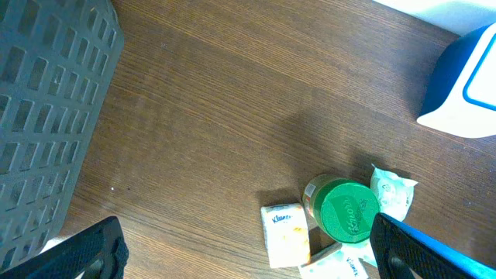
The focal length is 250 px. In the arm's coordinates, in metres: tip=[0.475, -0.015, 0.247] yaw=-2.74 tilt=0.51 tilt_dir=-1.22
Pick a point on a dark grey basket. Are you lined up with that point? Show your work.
Dark grey basket: pixel (63, 38)
Going straight down, the gripper lands at: (243, 175)
Offset right in the image ~ -0.165 m
Offset up in the image ~ 0.132 m
Image right, in the arm's axes = (cos(yaw), sin(yaw)) = (cos(-2.74), sin(-2.74)) = (-0.920, -0.391)
Image up, in the arm's axes = (-sin(yaw), cos(yaw)) = (0.391, -0.920)
Move = offset right * image right + offset up * image up = -0.165 * (-0.920, -0.391) + 0.132 * (0.391, -0.920) = (0.203, -0.057) m
New position = tip + move = (0.475, -0.015) + (0.203, -0.057) = (0.678, -0.072) m
Distance to move = sqrt(0.203**2 + (-0.057)**2) = 0.211 m
Lined up (within 0.02 m)? 0.211 >= 0.02, so no
